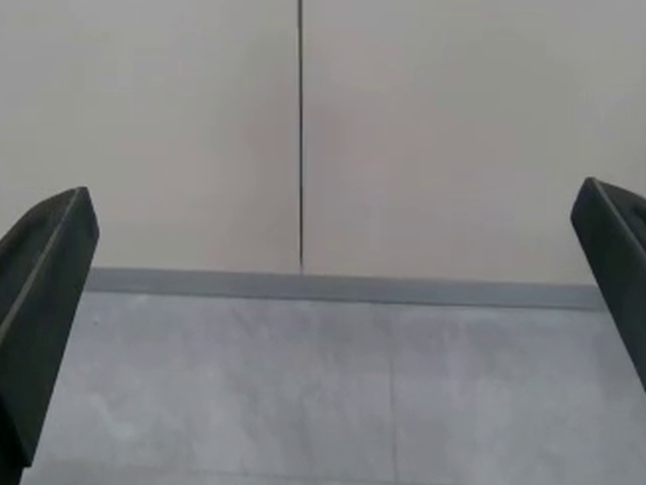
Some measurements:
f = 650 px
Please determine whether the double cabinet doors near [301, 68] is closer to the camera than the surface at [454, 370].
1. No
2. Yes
2
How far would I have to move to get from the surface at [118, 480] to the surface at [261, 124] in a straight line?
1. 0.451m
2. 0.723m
1
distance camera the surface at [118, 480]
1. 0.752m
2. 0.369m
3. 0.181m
1
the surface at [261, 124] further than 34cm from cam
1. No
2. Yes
2
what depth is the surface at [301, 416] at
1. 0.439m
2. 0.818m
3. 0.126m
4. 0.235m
2
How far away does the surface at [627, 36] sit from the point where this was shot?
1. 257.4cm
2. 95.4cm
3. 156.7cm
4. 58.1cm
4
